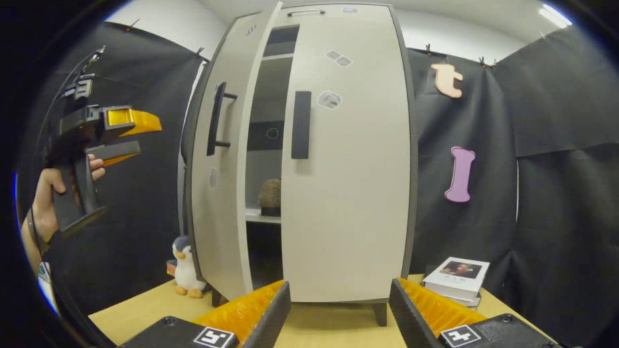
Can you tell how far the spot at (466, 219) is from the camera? 32.3 inches from the camera.
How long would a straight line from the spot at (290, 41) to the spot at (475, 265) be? Roughly 42.3 inches in a straight line.
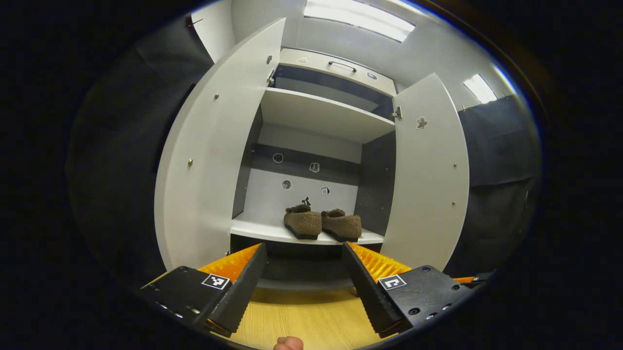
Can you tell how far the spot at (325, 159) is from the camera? 27.0 inches from the camera.
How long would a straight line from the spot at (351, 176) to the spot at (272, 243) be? Roughly 19.8 inches in a straight line.
